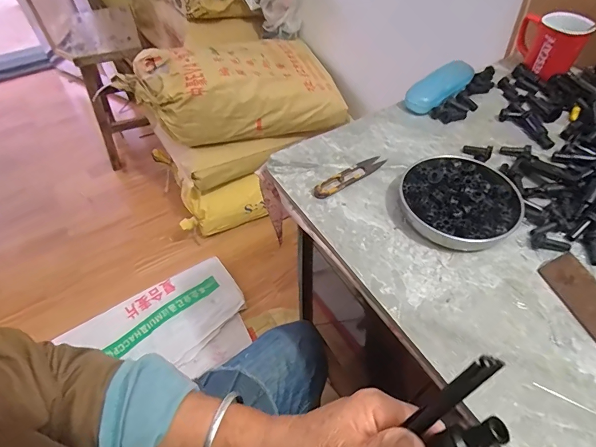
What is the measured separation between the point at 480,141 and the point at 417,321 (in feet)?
1.093

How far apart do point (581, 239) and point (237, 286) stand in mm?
1003

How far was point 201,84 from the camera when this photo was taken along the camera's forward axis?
109.9 centimetres

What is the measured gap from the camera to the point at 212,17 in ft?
4.716

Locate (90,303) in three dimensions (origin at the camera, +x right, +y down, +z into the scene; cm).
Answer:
(-73.7, 28.6, 133.4)

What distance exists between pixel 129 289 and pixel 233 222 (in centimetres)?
44.6

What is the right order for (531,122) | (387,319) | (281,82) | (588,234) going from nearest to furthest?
1. (387,319)
2. (588,234)
3. (531,122)
4. (281,82)

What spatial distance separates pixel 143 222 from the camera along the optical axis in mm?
1531

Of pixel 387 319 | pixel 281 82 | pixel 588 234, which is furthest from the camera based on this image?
pixel 281 82

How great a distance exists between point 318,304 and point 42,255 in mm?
1129

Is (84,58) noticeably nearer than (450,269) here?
No

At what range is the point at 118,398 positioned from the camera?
0.283 metres

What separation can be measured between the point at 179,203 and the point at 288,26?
834 millimetres

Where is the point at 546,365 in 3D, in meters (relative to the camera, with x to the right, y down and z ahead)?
(0.233, 0.133, 0.352)

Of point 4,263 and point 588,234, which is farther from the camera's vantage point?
point 4,263

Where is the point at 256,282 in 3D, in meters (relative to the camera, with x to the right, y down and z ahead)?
(-0.146, 0.207, 1.322)

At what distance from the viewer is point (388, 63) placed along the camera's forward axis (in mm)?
1765

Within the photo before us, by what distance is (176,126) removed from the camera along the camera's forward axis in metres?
1.145

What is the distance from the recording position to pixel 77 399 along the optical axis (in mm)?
277

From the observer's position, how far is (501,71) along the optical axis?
26.91 inches

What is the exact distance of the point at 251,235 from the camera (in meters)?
1.441

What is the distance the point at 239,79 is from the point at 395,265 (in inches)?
37.00

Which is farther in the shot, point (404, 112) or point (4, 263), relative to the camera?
point (4, 263)
